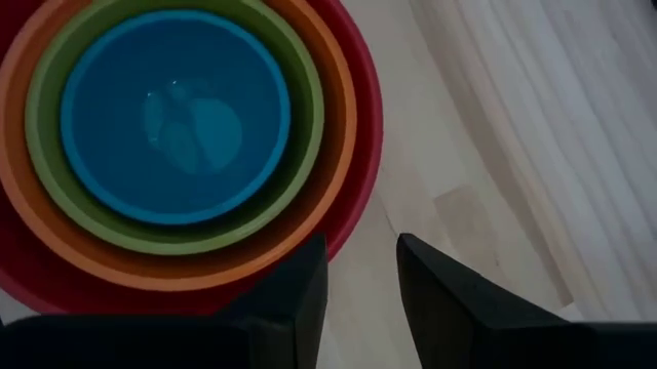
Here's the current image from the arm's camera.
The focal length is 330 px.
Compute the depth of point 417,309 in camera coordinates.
8.8 cm
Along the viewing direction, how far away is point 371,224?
31.8 cm
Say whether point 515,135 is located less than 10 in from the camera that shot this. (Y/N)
N
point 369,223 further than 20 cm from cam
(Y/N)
Y
